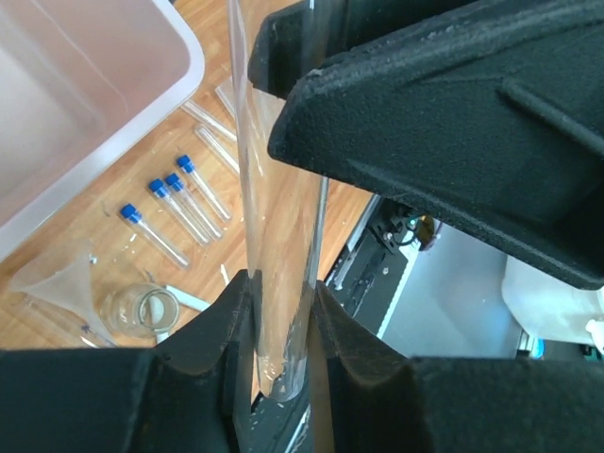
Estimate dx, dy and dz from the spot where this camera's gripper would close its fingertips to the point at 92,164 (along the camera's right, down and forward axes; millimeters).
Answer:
(-109, -55, 73)

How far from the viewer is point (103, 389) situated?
1.21 inches

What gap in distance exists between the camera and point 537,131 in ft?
0.23

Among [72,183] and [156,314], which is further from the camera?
[156,314]

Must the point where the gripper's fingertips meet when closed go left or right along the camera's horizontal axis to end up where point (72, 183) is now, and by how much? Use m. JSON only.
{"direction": "left", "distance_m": 0.116}

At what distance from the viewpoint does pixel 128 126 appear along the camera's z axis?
0.784ft

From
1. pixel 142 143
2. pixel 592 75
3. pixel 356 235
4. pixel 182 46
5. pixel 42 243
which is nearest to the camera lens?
pixel 592 75

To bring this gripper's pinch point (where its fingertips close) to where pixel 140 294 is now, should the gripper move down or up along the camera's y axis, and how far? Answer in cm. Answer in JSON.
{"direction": "down", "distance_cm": 3.2}

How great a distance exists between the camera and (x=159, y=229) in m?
0.39

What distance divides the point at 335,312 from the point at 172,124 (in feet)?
1.20

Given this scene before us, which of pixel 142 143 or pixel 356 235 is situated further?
pixel 356 235

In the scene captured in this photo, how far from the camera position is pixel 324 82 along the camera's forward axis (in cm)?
5.4

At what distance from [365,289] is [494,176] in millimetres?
513

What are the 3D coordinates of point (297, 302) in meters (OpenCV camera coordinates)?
(-0.001, 0.020, 0.108)

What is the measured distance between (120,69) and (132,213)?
0.12 meters

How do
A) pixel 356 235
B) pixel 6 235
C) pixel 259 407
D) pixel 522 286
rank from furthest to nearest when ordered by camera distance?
pixel 522 286
pixel 356 235
pixel 259 407
pixel 6 235

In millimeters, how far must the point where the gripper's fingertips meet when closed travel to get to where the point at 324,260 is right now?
386

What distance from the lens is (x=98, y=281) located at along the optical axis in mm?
349

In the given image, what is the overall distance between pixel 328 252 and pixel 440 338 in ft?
0.92

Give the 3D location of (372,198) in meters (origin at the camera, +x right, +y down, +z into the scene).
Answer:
(0.104, -0.042, 0.618)

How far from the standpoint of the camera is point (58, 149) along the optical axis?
0.34 meters

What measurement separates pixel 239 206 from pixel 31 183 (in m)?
0.20

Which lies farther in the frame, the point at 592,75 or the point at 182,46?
the point at 182,46

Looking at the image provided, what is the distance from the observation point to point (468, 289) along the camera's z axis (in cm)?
76.6

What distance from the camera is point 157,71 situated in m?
0.30

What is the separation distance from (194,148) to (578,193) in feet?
1.28

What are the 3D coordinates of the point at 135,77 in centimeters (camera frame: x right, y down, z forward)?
(-13.2, -11.7, 31.5)
